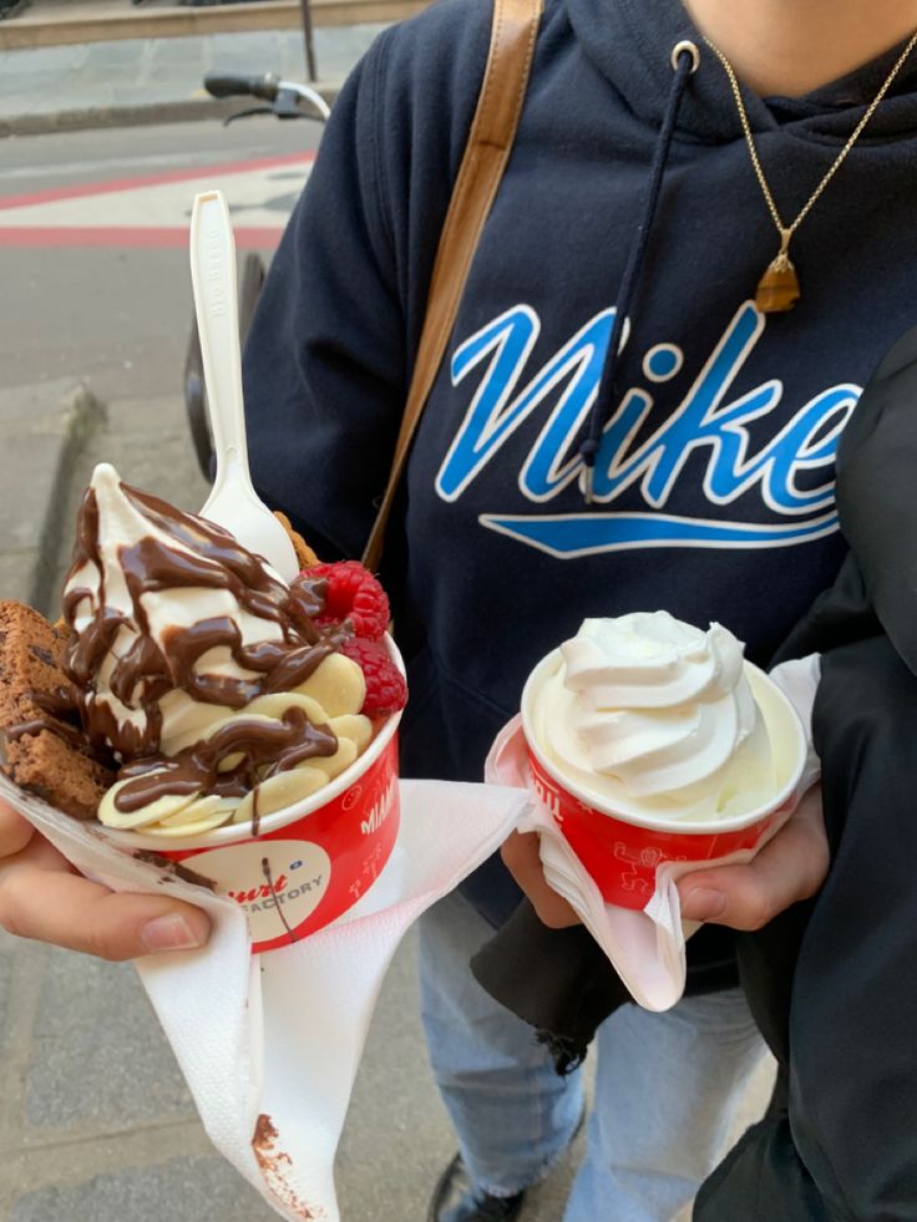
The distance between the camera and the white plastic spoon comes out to 44.0 cm.
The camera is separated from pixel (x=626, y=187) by 45.1 cm.
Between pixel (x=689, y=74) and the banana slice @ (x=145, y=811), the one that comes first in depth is the banana slice @ (x=145, y=811).
